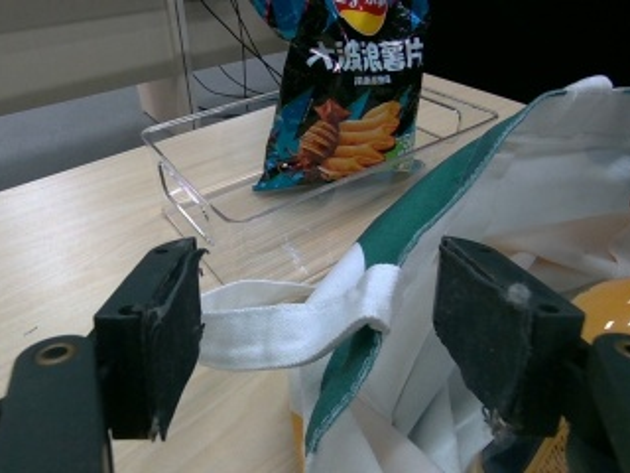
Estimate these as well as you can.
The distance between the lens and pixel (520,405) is 7.6cm.
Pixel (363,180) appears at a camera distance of 32.1cm.
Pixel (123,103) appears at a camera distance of 210.4cm.
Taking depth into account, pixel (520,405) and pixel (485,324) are 1.6cm apart.
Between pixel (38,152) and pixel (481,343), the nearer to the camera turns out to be pixel (481,343).
